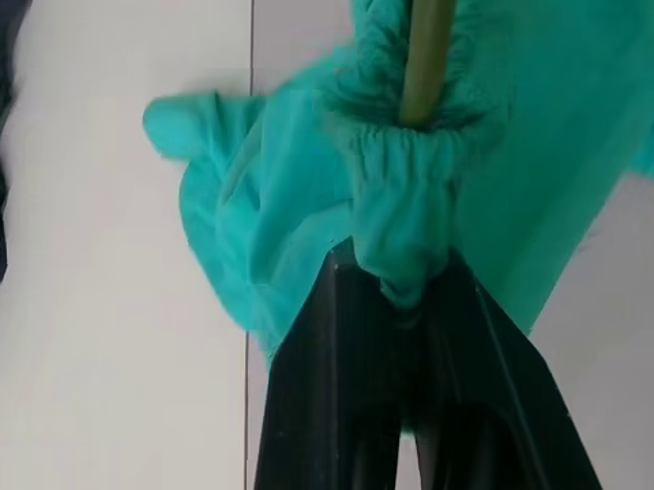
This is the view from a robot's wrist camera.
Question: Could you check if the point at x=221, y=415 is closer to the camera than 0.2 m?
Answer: No

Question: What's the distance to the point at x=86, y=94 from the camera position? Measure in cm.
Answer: 34.1

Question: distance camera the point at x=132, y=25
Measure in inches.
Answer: 12.6

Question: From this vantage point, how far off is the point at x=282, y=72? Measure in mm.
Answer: 275

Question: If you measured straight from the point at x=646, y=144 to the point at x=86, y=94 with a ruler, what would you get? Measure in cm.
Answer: 31.7

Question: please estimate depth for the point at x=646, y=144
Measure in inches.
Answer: 7.7

